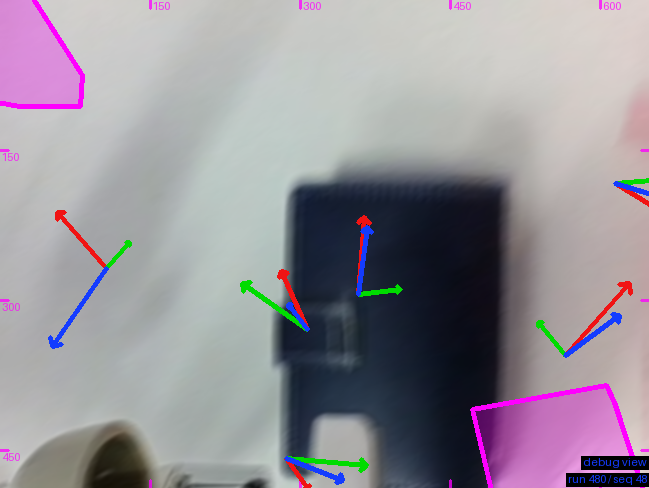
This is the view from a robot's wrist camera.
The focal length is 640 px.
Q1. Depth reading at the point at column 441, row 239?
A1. 203 mm

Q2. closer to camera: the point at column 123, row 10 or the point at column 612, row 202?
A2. the point at column 612, row 202

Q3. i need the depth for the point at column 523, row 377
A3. 203 mm

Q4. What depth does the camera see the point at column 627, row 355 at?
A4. 187 mm

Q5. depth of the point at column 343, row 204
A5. 217 mm

